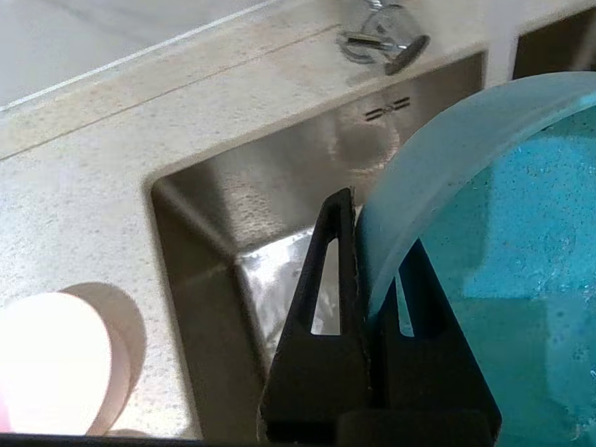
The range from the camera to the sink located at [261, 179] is 493 mm.
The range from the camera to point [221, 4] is 456 mm.
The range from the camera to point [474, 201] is 157 mm.
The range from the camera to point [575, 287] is 173 mm.
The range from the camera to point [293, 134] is 449 mm.
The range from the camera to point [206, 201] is 491 mm.
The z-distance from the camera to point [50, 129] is 485 mm.
